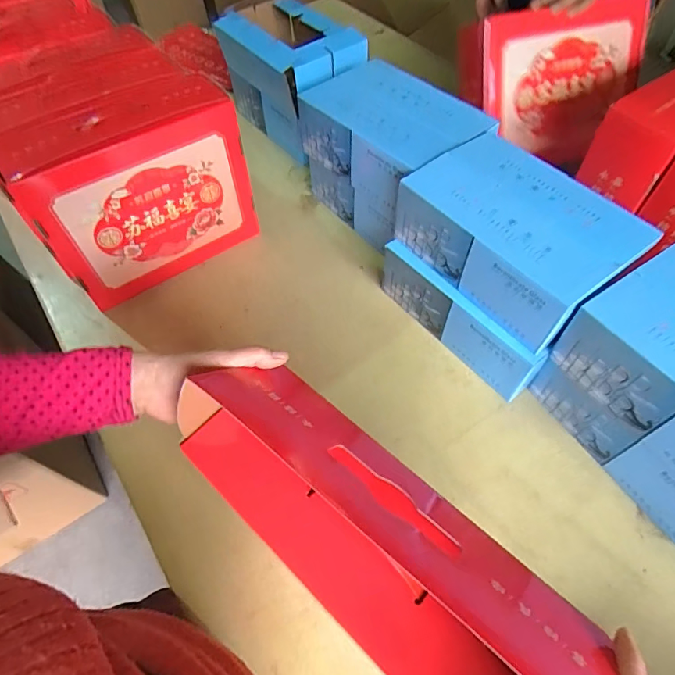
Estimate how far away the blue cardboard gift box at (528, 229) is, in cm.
64.7
